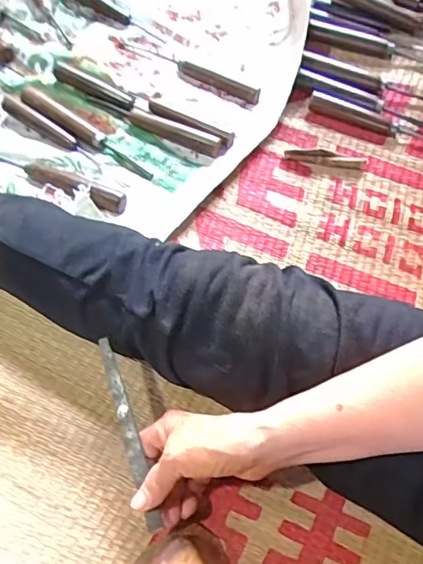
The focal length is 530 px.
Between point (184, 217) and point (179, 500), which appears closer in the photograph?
point (179, 500)

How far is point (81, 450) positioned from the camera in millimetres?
481

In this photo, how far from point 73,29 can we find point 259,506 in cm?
58.0

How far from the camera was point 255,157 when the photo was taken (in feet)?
1.971

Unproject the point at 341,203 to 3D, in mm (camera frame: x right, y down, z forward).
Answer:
(141, -84, 576)

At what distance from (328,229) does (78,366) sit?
291mm

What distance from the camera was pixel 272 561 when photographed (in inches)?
17.55

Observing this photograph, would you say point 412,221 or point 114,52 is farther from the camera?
point 114,52

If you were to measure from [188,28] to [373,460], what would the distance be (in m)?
0.542

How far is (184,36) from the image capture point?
66.1 cm

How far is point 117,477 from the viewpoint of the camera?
47.6 cm

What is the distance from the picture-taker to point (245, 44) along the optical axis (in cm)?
65.2

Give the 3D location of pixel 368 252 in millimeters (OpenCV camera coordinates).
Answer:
(164, -31, 554)

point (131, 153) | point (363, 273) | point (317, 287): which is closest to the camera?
point (317, 287)

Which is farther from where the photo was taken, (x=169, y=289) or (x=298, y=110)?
(x=298, y=110)

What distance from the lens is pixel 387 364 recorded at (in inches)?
14.71

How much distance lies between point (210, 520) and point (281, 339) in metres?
0.183

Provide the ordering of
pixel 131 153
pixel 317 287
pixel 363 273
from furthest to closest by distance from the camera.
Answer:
pixel 131 153 > pixel 363 273 > pixel 317 287

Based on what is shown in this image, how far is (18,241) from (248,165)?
0.257 metres

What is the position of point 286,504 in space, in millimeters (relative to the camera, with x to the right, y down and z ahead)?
(66, 196, 460)

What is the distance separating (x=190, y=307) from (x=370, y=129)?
33.1 cm

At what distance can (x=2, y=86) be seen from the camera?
637 mm

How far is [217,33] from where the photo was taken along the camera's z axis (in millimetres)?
662
